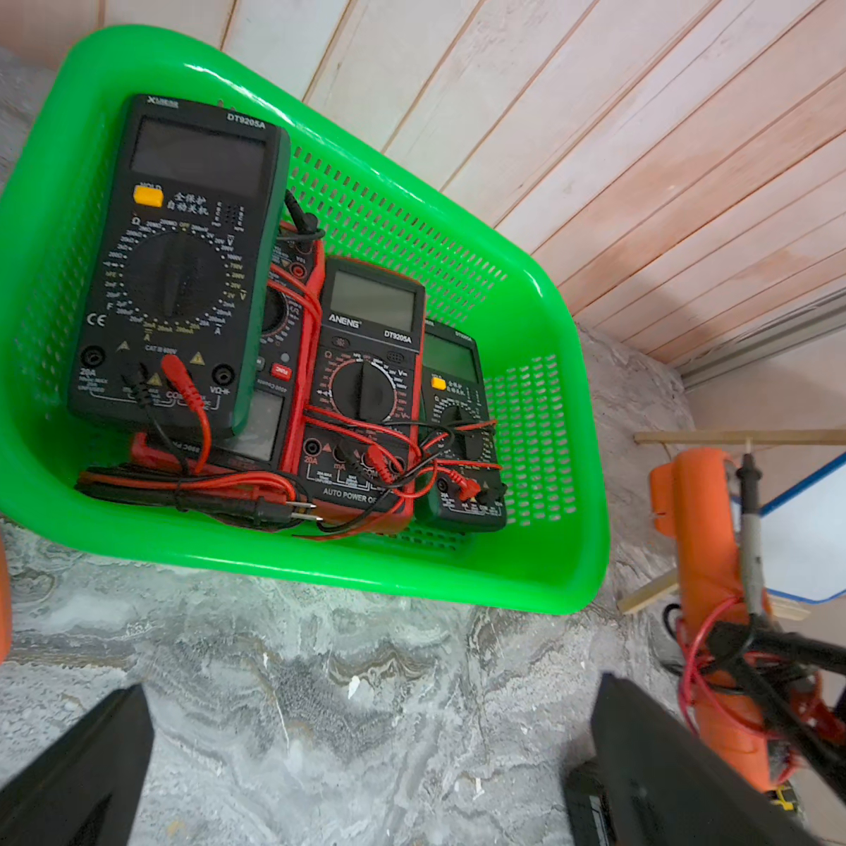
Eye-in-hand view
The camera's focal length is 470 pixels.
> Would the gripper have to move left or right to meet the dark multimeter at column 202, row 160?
Left.
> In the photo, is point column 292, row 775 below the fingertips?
Yes.
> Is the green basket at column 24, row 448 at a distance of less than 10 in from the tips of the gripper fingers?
Yes.
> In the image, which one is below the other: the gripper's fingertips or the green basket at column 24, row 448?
The gripper's fingertips.
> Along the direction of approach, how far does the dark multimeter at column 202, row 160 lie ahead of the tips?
21.5 cm.
